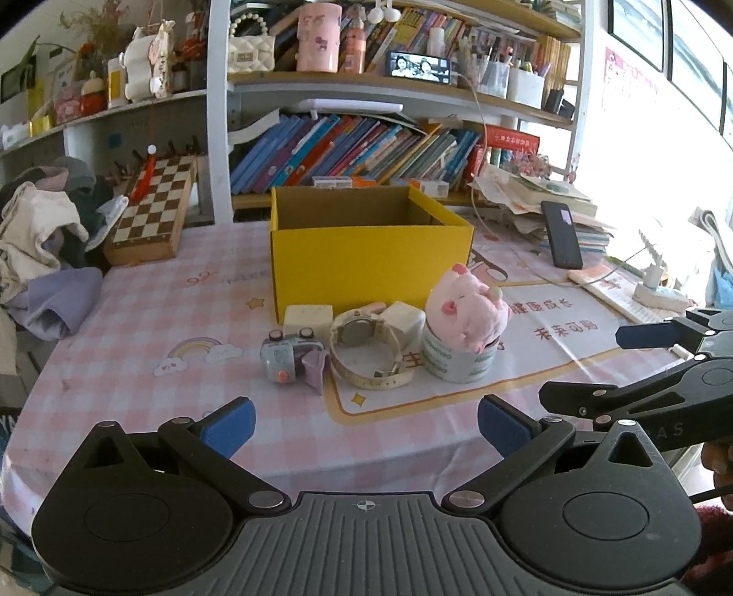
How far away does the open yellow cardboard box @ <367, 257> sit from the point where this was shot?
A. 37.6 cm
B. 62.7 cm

A. 37.6 cm

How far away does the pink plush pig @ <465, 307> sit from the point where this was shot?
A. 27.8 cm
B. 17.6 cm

A. 27.8 cm

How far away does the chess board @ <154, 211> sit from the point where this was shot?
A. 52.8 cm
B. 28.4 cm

A. 52.8 cm

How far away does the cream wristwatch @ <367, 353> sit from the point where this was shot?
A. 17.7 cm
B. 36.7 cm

B. 36.7 cm

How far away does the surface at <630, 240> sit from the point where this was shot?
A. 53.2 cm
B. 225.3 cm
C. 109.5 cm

C. 109.5 cm

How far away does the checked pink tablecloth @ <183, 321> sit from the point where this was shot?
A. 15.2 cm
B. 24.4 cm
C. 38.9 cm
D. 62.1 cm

C. 38.9 cm

